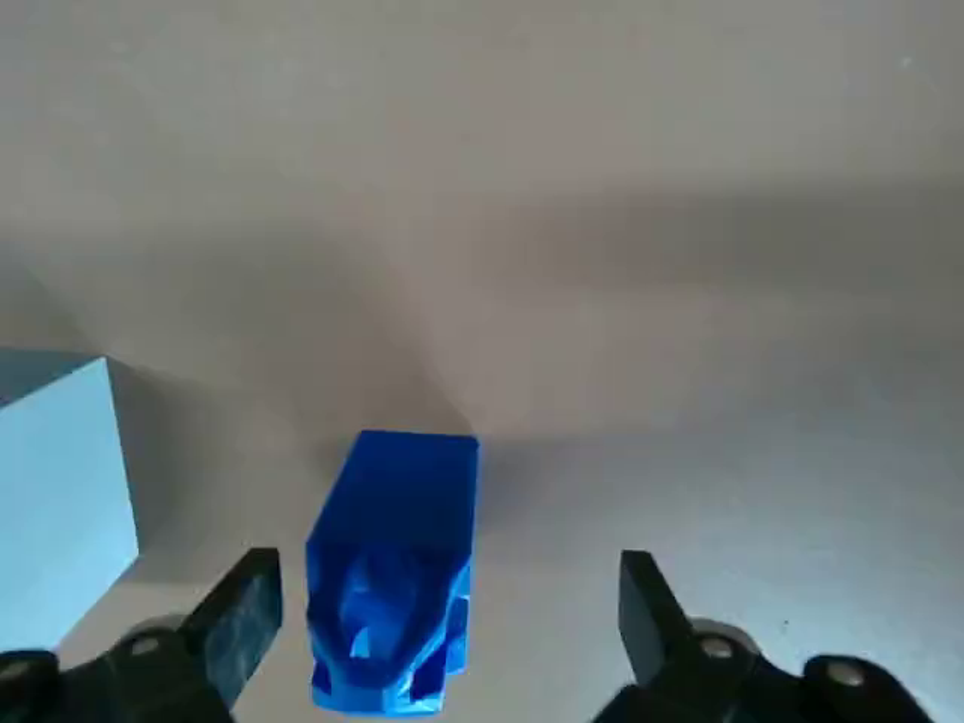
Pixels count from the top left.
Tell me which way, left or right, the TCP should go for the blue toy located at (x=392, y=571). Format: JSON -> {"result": "left"}
